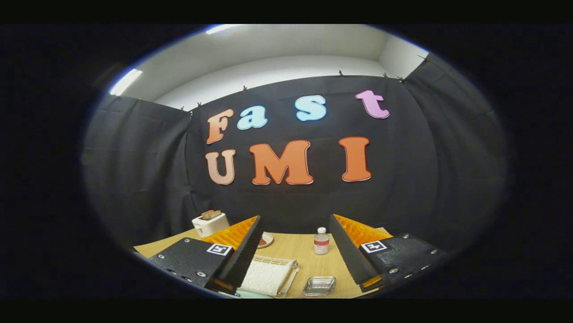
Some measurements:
Q: i need the depth for the white ribbed dish rack seen at (x=268, y=274)
[A] 39.7 cm
[B] 21.6 cm
A: [A]
Q: Estimate the distance from the camera to the small white bottle seen at (x=321, y=241).
[A] 27.6 cm
[B] 84.8 cm
[C] 48.4 cm
A: [C]
Q: Seen from the camera, which is farther off, the wooden table seen at (x=295, y=251) or pixel (x=306, y=94)?
[A] pixel (x=306, y=94)
[B] the wooden table seen at (x=295, y=251)
A: [A]
Q: What depth does the camera see pixel (x=183, y=213) at?
[A] 220.4 cm
[B] 92.9 cm
[C] 143.1 cm
[D] 60.4 cm
A: [B]
Q: How much is the distance from the small white bottle seen at (x=321, y=241) to the white toaster seen at (x=209, y=223)?
[A] 30.1 cm
[B] 16.6 cm
[C] 54.8 cm
[D] 99.7 cm
A: [C]
